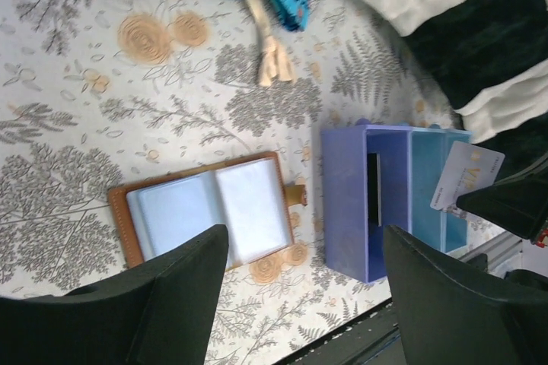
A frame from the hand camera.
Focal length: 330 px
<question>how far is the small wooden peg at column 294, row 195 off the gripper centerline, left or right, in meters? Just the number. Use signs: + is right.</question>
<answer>-0.016</answer>
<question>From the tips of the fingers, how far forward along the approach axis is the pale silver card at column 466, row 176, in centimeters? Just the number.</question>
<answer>16.7</answer>
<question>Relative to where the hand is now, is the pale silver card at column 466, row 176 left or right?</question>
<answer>right</answer>
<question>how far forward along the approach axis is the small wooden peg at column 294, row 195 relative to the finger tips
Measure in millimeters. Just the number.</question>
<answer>143</answer>
